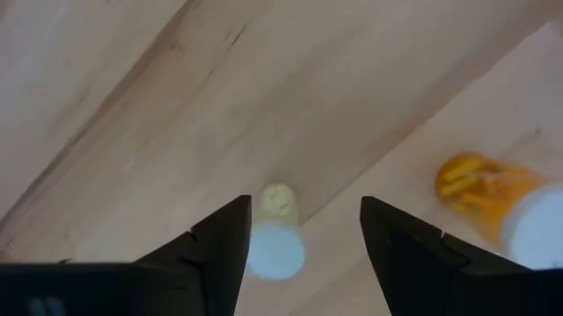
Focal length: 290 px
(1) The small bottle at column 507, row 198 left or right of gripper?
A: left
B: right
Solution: B
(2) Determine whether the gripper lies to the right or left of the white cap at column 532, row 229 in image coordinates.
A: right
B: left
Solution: B
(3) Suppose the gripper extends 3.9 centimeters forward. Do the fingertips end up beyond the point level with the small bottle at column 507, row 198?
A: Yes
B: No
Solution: A
